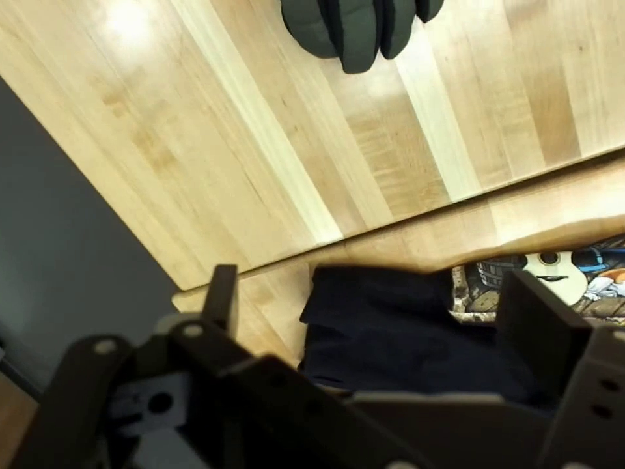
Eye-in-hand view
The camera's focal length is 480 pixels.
| distance camera to the bench at pixel (x=270, y=144) | 42.1 centimeters |
| distance camera to the spot at pixel (x=323, y=370) | 54.7 centimeters |
| the spot at pixel (x=62, y=321) distance to camera | 222.8 centimeters |
| estimated depth of the spot at pixel (x=114, y=58) | 38.9 centimeters |
| deeper object, the spot at pixel (x=72, y=62) vs the spot at pixel (x=482, y=378) | the spot at pixel (x=482, y=378) |
| the spot at pixel (x=490, y=150) z distance from camera | 40.4 centimeters |
